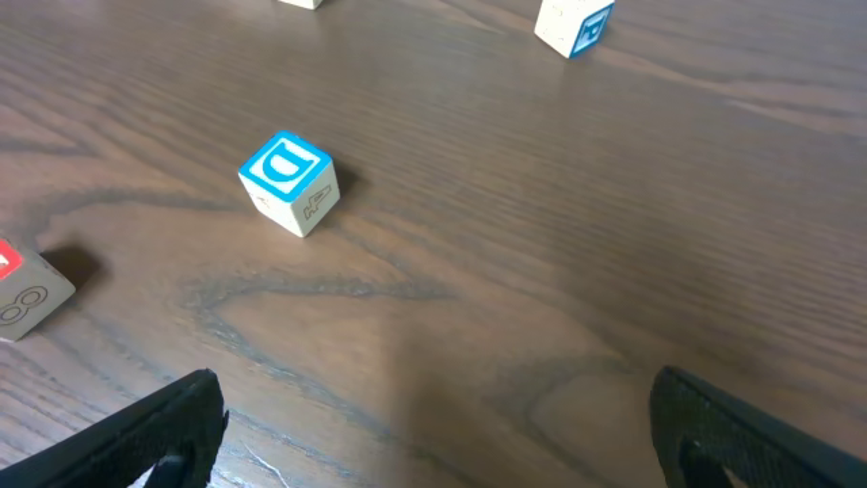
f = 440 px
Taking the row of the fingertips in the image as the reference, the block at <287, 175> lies above it.
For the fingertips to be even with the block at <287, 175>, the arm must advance 10.9 cm.
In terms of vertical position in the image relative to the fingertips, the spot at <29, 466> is further down.
